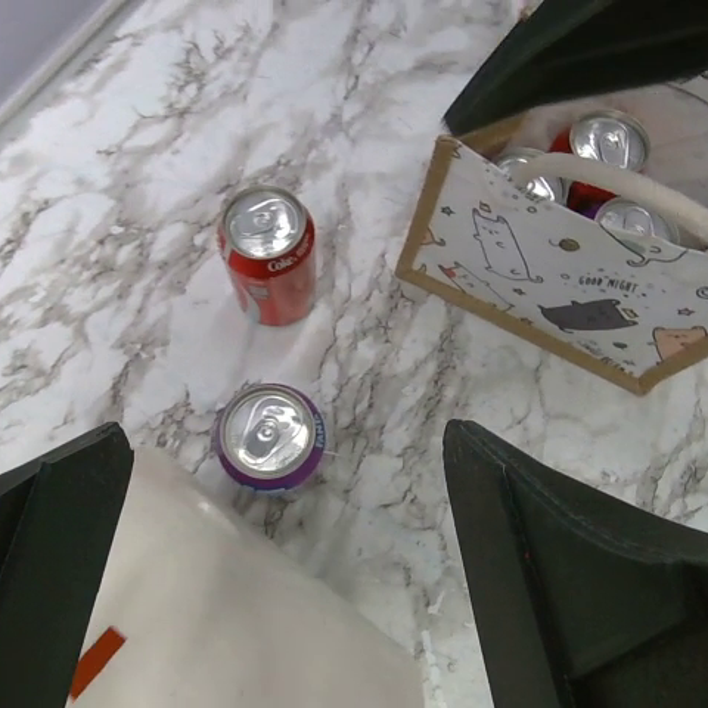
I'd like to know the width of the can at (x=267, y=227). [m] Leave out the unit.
0.058
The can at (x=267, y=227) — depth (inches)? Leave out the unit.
14.5
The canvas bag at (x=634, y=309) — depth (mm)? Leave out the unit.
370
